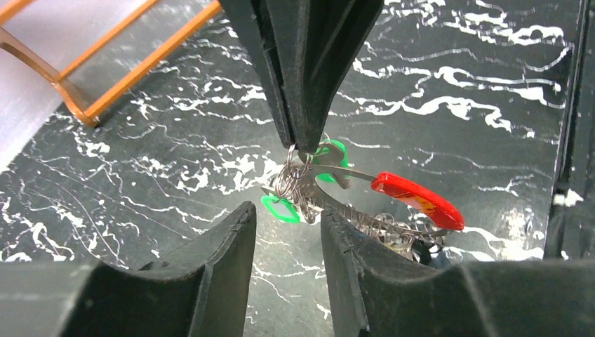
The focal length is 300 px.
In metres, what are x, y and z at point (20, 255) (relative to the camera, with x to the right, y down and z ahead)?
(-0.346, 0.107, 0.382)

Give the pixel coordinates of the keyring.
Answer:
(337, 203)

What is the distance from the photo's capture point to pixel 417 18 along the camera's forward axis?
364mm

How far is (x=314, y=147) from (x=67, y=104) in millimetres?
464

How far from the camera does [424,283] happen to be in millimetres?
41

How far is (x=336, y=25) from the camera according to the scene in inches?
4.70

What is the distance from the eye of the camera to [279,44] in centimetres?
10.9

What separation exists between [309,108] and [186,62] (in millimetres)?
408

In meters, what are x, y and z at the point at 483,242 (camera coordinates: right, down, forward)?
(0.147, 0.055, 0.231)

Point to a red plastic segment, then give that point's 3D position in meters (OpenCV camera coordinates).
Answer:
(417, 199), at (0.065, 0.014, 0.156)

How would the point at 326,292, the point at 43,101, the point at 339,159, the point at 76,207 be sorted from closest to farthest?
the point at 339,159 < the point at 326,292 < the point at 76,207 < the point at 43,101

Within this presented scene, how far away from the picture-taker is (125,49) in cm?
53.9

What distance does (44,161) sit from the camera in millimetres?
464

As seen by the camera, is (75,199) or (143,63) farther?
(143,63)

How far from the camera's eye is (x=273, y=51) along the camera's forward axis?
11.6 cm

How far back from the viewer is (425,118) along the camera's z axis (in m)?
0.30

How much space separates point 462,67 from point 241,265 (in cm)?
31.7

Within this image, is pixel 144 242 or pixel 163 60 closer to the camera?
pixel 144 242

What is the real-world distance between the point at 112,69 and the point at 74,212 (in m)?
0.27
